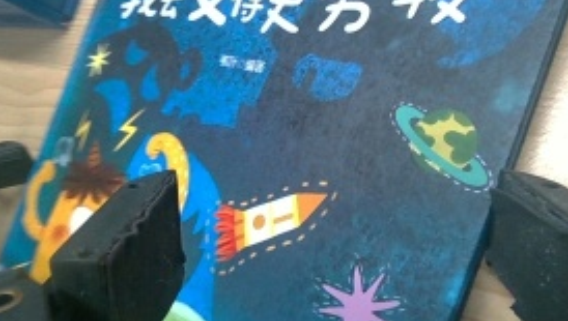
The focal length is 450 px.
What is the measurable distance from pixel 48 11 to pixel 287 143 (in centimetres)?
20.1

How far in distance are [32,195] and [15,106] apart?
90 mm

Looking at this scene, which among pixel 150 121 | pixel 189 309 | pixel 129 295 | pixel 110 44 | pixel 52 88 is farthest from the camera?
pixel 52 88

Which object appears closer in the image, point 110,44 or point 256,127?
point 256,127

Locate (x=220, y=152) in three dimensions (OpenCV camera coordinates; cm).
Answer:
(-2.2, -0.3, 15.5)

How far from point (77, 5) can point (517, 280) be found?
27.8 cm

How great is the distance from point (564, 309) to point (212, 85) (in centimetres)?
13.1

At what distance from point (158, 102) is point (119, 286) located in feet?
0.404

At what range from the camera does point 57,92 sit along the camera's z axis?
0.855 ft

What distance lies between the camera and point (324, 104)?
13.5 cm

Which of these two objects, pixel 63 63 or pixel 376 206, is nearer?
pixel 376 206

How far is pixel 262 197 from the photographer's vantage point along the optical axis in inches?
5.50

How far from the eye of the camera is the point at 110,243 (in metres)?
0.073

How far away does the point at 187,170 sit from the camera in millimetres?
163

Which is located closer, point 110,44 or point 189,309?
point 189,309

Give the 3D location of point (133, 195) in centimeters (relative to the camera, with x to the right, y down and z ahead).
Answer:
(-3.0, 0.7, 9.1)

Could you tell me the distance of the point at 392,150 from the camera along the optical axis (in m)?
0.118

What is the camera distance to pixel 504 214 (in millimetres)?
82

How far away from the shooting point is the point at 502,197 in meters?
0.082

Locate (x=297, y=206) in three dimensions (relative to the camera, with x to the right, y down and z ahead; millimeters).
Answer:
(4, 13, 131)

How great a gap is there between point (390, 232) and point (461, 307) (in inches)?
0.93

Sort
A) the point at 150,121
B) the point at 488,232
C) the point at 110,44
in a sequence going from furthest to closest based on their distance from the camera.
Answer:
the point at 110,44 → the point at 150,121 → the point at 488,232

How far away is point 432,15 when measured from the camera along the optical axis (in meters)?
0.121
